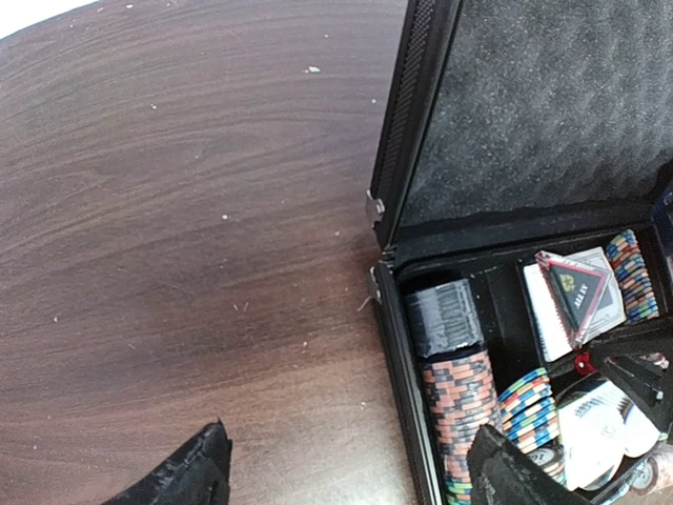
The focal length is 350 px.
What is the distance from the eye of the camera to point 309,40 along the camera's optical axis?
26.2 centimetres

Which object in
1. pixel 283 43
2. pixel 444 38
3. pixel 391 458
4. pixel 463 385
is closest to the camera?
pixel 444 38

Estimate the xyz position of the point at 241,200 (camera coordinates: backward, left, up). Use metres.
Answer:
(-0.213, 0.065, 0.039)

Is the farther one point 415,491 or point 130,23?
point 130,23

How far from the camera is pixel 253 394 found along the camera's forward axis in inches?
7.27

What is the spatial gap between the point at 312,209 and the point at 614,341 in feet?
0.71

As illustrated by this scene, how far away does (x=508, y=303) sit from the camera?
216 millimetres

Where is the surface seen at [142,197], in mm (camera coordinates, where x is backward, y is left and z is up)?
(-200, 131, 42)

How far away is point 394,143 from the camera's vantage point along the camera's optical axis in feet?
0.49

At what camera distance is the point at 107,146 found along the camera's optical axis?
204 millimetres

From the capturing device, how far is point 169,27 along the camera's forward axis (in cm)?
24.2

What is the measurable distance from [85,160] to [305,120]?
0.16 metres

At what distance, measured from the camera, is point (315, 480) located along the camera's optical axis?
0.18 meters

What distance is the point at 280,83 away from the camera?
0.24m

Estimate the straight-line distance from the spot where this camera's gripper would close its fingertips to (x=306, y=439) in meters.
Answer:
0.10

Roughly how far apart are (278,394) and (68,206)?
187 mm

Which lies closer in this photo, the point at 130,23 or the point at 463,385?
the point at 463,385

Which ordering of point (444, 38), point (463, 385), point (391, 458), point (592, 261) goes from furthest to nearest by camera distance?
point (592, 261), point (391, 458), point (463, 385), point (444, 38)

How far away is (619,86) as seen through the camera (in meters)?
0.14

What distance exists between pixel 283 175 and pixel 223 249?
6.2 cm

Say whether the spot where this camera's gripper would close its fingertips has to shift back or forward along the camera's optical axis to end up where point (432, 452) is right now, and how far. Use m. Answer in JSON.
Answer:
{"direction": "forward", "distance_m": 0.072}

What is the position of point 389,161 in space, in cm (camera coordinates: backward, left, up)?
(-15.7, -2.0, 4.6)

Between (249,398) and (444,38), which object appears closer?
(444,38)

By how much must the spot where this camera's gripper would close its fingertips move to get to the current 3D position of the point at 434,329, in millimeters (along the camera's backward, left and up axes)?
(-81, -44, 19)

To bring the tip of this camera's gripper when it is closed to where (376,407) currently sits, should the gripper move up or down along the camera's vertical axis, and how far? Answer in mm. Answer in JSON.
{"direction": "down", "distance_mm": 32}

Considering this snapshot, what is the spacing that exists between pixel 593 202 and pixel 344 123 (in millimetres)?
202

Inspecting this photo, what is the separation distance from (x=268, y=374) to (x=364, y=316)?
0.07m
